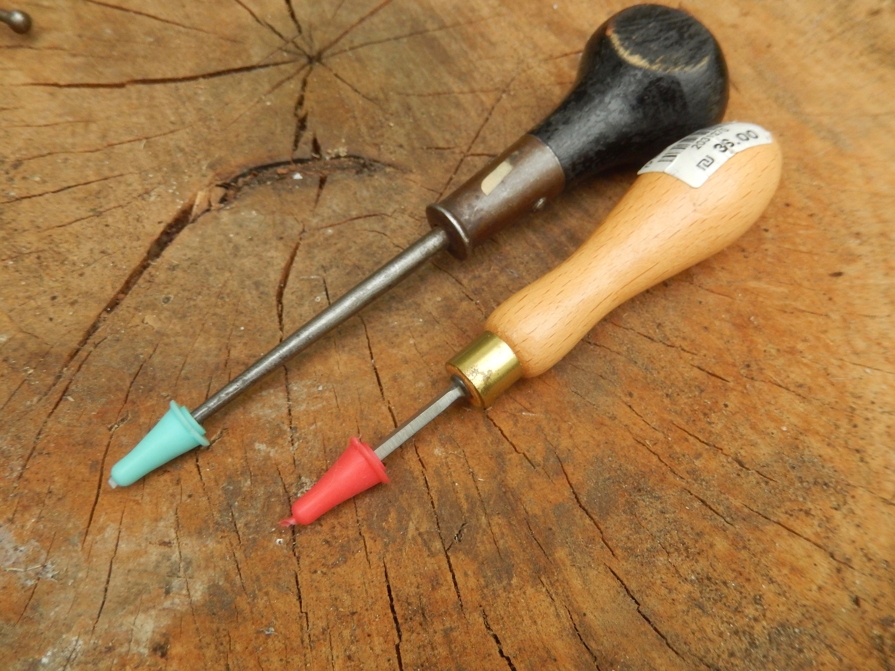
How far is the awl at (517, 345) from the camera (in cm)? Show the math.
Edges: (279, 524), (778, 147)
Physical span ≈ 16.4 cm
Span in pixels = √((778 − 279)² + (524 − 147)²) = 625 px
Focal length ≈ 720 px
Distance from the camera = focal length × physical span / span in pixels = 720 × 16.4 / 625 = 18.9 cm
